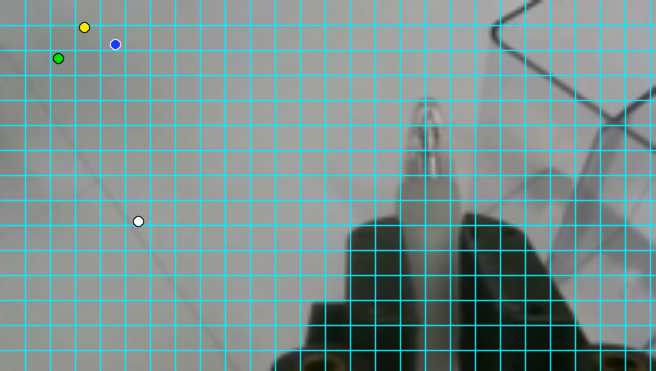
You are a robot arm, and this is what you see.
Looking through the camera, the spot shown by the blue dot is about 34.2 cm away.
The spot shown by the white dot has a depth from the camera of 27.0 cm.
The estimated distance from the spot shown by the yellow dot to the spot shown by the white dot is 13.9 cm.
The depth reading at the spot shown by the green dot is 33.8 cm.
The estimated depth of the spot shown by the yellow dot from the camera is 35.2 cm.
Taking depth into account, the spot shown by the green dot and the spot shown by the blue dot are 3.0 cm apart.
